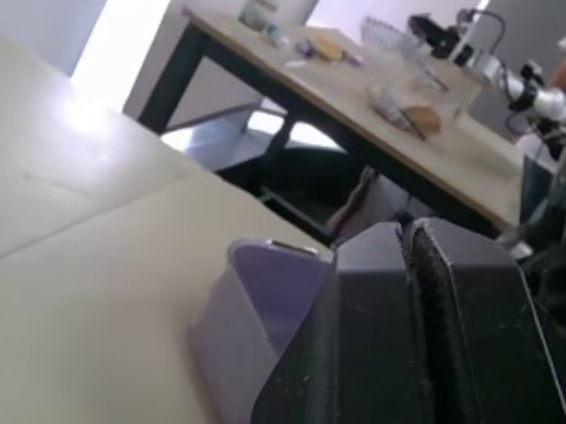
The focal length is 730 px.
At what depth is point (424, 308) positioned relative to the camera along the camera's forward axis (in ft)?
0.24

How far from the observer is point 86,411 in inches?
15.41

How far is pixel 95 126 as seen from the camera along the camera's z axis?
28.20 inches

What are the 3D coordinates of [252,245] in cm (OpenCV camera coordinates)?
(-2.0, 2.2, 48.9)

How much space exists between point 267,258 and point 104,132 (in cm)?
28.4

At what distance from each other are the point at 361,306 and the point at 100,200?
547mm

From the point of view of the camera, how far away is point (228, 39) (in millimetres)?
1381

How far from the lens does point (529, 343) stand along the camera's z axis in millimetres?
65

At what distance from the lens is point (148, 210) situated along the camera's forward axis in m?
0.63

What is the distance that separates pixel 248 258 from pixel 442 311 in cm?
42.7

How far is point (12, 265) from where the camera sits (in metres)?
0.47

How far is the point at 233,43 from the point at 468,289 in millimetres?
1352

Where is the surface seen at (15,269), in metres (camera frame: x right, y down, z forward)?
(-0.165, 0.035, 0.466)

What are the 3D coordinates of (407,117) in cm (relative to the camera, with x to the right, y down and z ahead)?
(26.1, -19.7, 150.1)

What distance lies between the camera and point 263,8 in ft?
4.98

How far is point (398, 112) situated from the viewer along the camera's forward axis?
148.6cm

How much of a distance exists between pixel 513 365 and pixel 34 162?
57.6cm
